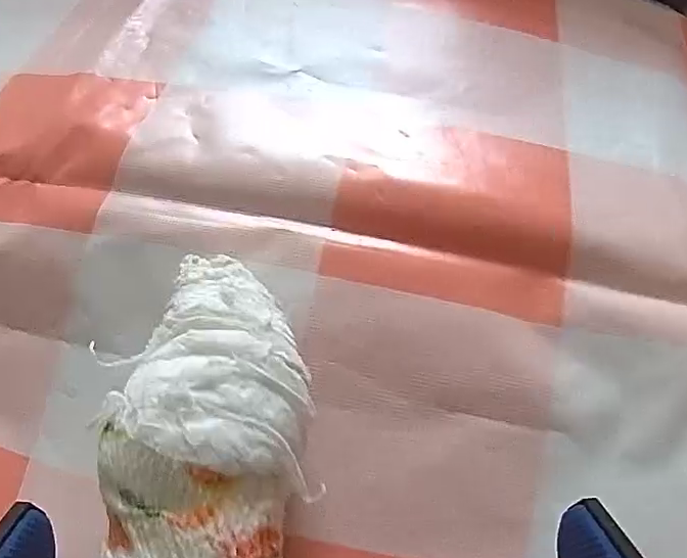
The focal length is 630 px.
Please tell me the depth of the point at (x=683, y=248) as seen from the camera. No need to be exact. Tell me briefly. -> About 15 cm.
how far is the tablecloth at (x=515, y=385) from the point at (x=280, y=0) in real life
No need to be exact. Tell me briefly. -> About 14 cm apart.
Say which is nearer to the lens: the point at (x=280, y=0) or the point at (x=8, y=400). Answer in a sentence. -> The point at (x=8, y=400) is closer to the camera.
